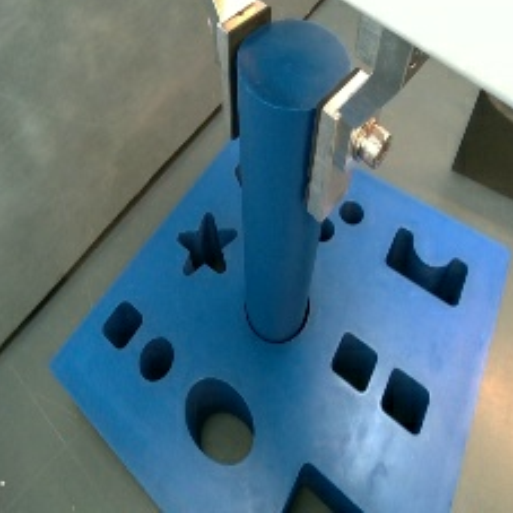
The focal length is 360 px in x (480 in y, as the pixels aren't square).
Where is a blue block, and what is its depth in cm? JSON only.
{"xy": [369, 410], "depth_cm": 20.1}
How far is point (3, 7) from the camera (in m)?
0.303
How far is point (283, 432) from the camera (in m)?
0.199
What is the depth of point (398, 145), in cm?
38.0
